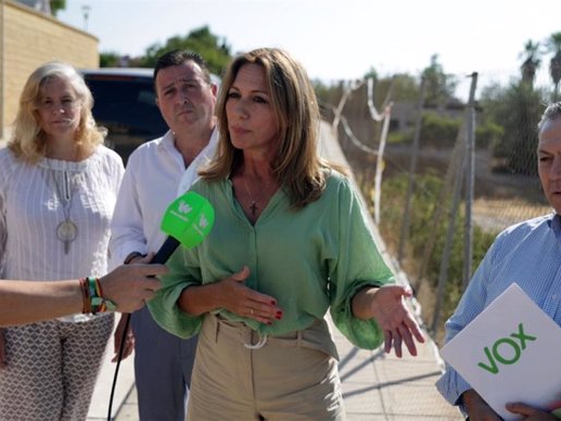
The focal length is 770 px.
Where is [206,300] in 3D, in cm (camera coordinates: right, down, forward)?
(-23, 28, 245)

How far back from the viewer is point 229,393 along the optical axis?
8.18 feet

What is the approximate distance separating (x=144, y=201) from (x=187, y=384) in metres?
0.84

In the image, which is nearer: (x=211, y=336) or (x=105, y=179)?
(x=211, y=336)

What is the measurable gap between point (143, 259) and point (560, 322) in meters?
1.25

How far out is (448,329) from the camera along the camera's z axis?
240 cm

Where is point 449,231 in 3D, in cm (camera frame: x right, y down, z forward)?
(124, 16, 566)

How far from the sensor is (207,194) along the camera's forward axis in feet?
8.38

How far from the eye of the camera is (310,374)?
2466mm

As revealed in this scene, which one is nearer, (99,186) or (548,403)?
(548,403)

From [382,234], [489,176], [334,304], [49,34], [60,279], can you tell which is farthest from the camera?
[49,34]

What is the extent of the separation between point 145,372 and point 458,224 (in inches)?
257

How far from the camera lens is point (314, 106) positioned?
2.52m

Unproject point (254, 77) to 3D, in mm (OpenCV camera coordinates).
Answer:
(-81, -416, 2423)

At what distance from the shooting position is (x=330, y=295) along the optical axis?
2.53 meters

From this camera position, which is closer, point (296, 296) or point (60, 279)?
point (296, 296)

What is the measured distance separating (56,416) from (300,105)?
1724 mm

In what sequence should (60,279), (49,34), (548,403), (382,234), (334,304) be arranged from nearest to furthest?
(548,403)
(334,304)
(60,279)
(382,234)
(49,34)

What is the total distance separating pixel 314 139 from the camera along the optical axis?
252cm

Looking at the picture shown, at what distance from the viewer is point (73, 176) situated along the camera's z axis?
335 cm

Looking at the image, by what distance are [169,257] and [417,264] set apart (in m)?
7.28

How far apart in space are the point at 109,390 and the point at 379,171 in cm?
535

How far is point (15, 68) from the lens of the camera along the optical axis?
2552 cm
